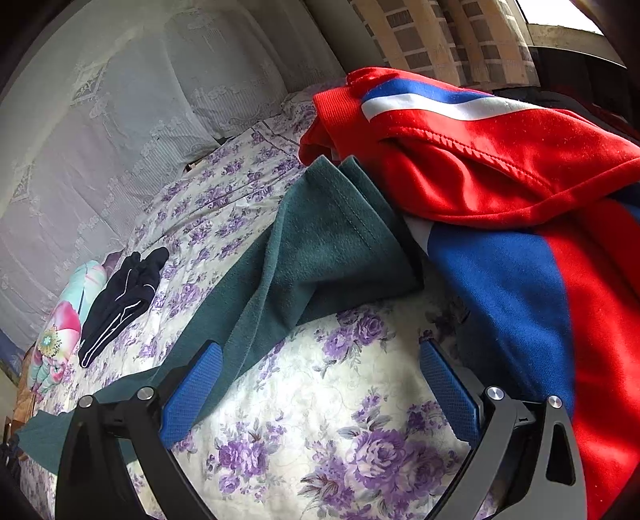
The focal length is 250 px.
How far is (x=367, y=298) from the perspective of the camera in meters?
0.161

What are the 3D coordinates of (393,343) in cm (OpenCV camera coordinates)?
(4.2, 4.2, 13.6)

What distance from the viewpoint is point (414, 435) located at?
0.299 ft

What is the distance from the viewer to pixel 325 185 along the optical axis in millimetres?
130

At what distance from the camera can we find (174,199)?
20.90 inches

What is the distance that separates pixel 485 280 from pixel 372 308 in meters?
0.085

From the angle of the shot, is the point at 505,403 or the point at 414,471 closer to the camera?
the point at 505,403

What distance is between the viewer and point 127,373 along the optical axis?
22.1cm

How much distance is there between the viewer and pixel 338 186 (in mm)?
128

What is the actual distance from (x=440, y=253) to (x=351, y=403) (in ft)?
0.294

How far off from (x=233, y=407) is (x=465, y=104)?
25.1 centimetres

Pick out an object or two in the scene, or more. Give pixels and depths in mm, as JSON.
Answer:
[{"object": "dark green fleece pants", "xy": [321, 247], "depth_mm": 135}]

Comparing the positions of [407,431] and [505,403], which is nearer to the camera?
[505,403]

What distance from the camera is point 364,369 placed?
13.1 cm

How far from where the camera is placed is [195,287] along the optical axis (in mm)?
299

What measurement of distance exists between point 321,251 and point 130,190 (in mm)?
730

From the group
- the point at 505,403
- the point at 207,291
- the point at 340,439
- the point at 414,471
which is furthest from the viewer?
the point at 207,291

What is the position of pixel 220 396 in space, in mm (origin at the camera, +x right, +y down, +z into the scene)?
(-70, 86, 145)
